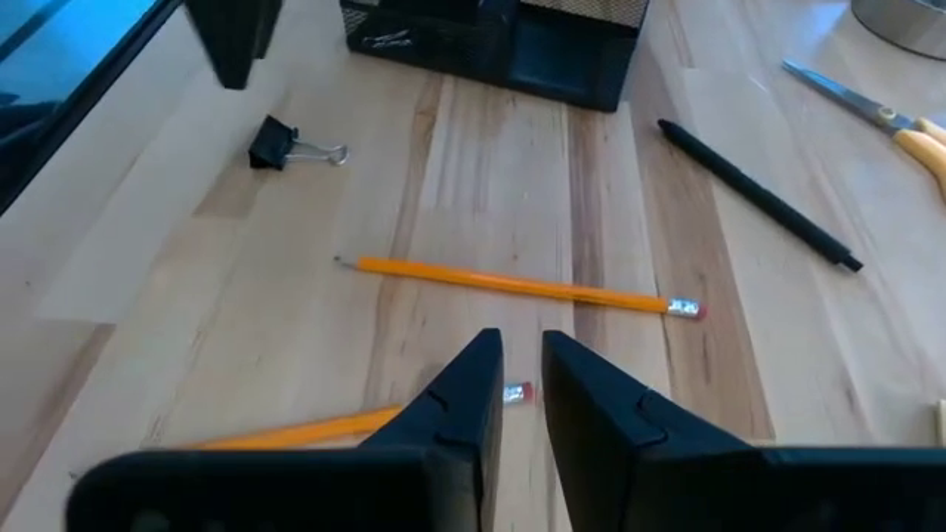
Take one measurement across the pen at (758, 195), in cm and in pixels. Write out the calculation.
Real span ≈ 14.4 cm
Edges: (658, 121), (859, 270)
Span in the image = sqrt((859 - 658)^2 + (270 - 121)^2) = 250 px
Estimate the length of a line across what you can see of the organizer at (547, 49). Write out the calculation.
Real span ≈ 18.7 cm
Edges: (379, 56), (630, 56)
Span in the image = 630 - 379 = 251 px
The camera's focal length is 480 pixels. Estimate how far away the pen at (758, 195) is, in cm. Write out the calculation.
Distance from the camera = focal length * real span / span in the image = 480 * 14.4 / 250 = 27.6 cm
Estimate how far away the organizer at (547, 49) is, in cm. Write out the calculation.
Distance from the camera = focal length * real span / span in the image = 480 * 18.7 / 251 = 35.8 cm
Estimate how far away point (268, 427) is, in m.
0.20
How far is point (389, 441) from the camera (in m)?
0.06
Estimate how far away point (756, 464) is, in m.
0.04
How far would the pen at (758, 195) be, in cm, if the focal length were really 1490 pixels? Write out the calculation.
Distance from the camera = focal length * real span / span in the image = 1490 * 14.4 / 250 = 85.8 cm
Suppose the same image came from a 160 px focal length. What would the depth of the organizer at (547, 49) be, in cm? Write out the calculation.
Distance from the camera = focal length * real span / span in the image = 160 * 18.7 / 251 = 11.9 cm
